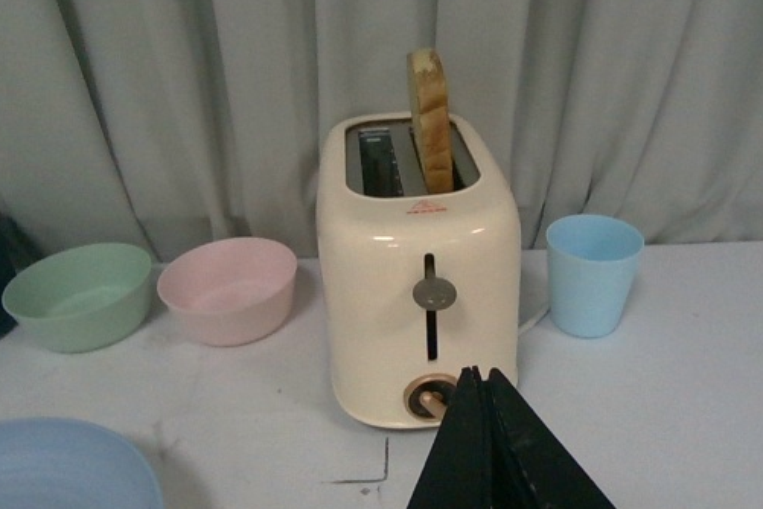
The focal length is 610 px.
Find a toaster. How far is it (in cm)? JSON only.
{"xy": [422, 267], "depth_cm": 34.9}
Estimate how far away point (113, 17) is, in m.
0.490
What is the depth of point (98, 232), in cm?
59.9
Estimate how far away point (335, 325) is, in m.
0.390
